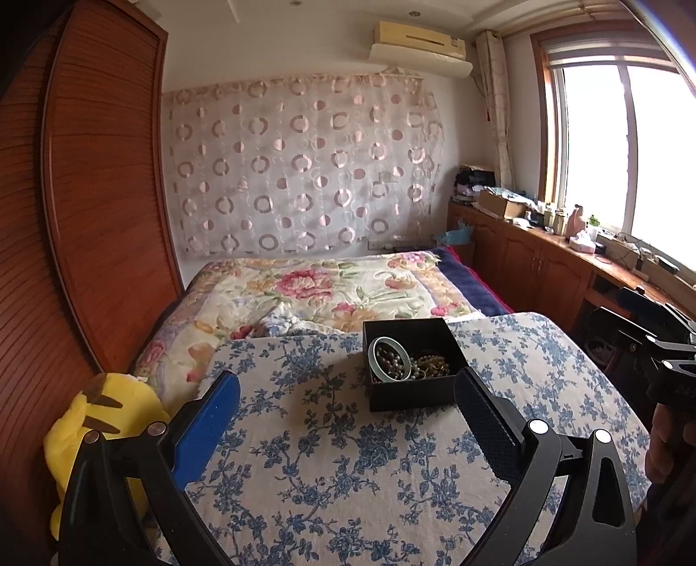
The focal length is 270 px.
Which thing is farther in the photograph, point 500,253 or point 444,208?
point 444,208

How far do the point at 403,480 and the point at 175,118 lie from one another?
96.97 inches

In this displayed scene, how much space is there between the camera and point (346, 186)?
6.574 feet

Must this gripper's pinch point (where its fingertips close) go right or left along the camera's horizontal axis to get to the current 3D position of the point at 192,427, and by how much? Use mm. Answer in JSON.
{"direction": "left", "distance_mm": 50}

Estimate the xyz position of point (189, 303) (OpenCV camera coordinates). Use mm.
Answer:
(-678, 32, 1002)

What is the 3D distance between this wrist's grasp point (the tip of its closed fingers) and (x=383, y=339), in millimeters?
235

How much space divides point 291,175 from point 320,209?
0.363 m

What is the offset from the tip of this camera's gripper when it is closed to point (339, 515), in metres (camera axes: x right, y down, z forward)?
(-0.008, 0.178, 0.065)

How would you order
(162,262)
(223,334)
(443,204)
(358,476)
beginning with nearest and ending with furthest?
1. (358,476)
2. (223,334)
3. (162,262)
4. (443,204)

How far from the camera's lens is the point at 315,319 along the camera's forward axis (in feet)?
3.207

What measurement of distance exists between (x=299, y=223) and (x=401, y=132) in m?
1.119

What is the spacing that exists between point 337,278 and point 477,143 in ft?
6.251

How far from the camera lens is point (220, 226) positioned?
77.06 inches

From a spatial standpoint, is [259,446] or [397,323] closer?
[259,446]

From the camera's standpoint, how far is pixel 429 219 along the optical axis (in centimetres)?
220.5

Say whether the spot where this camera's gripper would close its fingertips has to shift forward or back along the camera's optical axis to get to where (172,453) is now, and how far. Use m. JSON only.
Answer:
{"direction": "back", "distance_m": 0.073}

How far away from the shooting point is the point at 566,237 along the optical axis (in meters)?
1.224

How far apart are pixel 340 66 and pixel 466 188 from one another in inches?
57.19

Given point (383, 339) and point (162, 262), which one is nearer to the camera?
point (383, 339)

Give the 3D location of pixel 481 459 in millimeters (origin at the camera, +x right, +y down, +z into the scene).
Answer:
(154, 186, 237)

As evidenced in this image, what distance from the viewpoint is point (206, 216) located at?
1889mm

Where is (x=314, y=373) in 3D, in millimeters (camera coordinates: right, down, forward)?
(-49, 112, 378)

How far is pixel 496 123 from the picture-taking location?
1583 millimetres

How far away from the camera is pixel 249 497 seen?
205 millimetres

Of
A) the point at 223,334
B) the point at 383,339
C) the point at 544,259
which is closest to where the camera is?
the point at 383,339

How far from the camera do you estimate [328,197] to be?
2.018 m

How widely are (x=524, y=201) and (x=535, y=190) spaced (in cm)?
28.3
